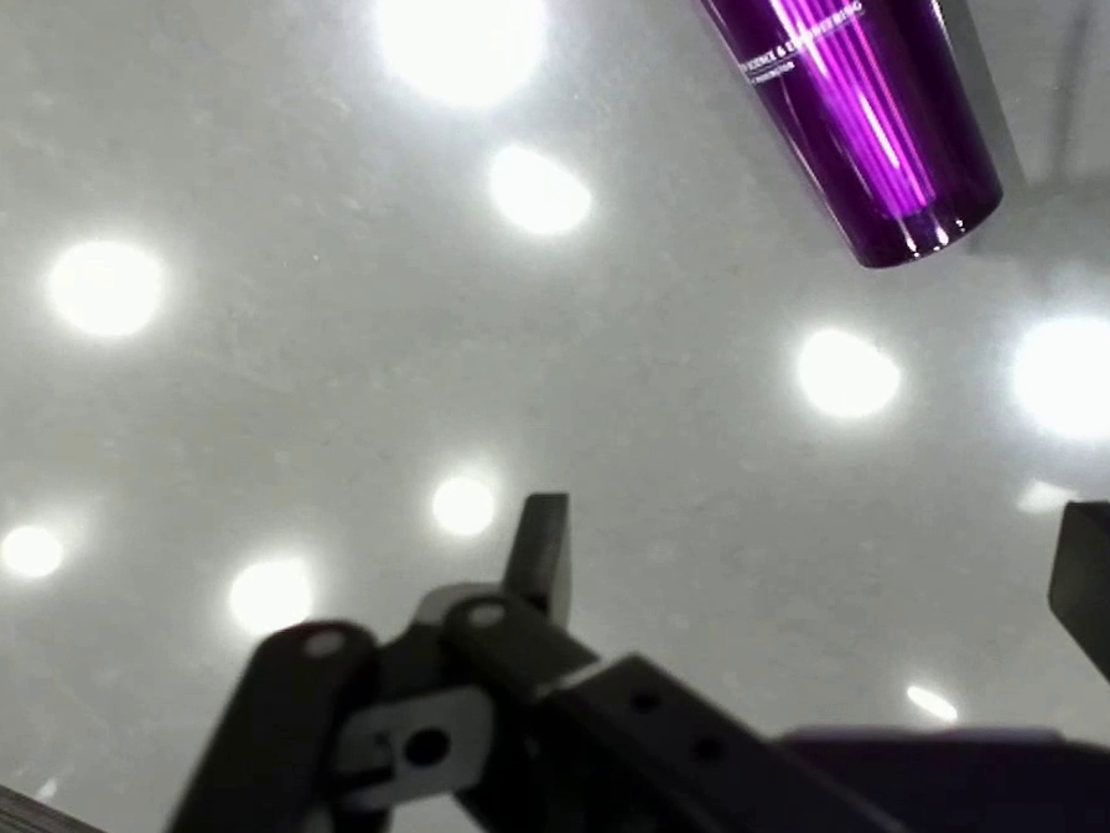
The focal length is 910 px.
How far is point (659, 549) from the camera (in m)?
0.541
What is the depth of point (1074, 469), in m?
0.486
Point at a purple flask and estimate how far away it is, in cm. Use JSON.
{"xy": [844, 53], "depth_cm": 34.4}
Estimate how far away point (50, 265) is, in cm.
50.9
